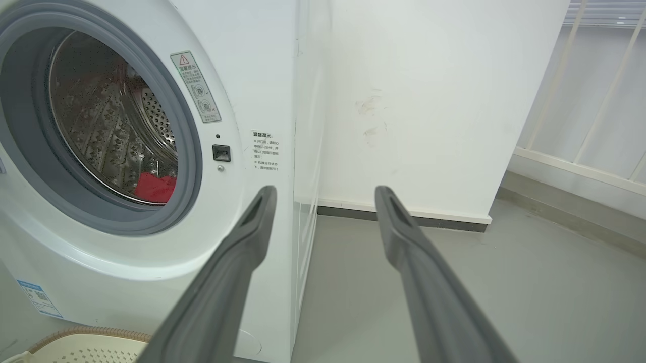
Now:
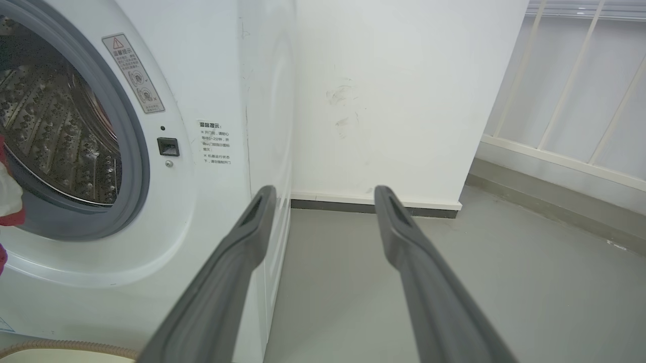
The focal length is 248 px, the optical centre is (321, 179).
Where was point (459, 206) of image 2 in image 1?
[489, 220]
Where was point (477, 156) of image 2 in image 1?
[509, 169]
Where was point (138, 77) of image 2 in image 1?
[200, 90]
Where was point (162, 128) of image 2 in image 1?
[217, 136]
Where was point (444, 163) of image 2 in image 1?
[474, 174]
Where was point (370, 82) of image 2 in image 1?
[400, 93]
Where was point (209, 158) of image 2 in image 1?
[259, 165]
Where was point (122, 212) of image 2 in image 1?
[173, 211]
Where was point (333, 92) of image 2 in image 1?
[363, 102]
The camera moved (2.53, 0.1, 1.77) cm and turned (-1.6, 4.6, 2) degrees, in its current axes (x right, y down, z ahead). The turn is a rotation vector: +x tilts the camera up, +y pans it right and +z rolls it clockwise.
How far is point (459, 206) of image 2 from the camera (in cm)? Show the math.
Match in image 1: (489, 220)
Lens distortion: small
Corrected for the turn = (489, 220) rotated by (1.6, -4.6, -2) degrees = (462, 206)
Shift in x = 462 - 459 = 3 px, too small to triangulate
Depth by eye: about 100.6 cm
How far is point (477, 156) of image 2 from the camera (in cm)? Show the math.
Match in image 1: (509, 169)
Lens distortion: small
Corrected for the turn = (509, 169) rotated by (1.6, -4.6, -2) degrees = (479, 157)
Shift in x = 479 - 477 = 2 px, too small to triangulate
Depth by eye: about 148.1 cm
